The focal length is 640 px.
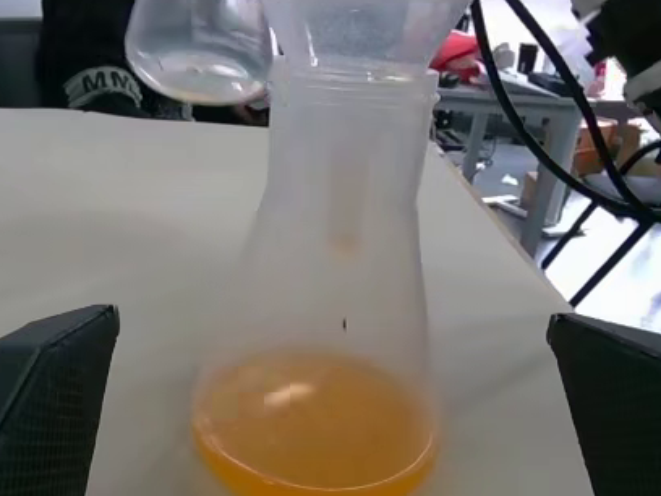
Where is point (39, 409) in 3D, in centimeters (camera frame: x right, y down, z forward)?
(-3.2, 1.8, 6.7)

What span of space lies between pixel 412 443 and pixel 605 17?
23.2 cm

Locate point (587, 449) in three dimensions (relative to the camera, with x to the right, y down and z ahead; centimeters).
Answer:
(3.6, 2.9, 9.1)

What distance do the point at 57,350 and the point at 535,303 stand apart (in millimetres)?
350

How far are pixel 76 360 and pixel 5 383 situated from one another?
1.4 cm

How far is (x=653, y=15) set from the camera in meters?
0.316

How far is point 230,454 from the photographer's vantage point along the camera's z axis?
0.214 meters

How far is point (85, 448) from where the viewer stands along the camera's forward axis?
0.082 meters

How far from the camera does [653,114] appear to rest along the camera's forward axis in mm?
338

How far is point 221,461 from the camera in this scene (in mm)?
207

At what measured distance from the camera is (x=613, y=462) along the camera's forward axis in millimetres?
84

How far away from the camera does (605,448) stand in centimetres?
8.6

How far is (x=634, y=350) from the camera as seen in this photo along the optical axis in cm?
8.0
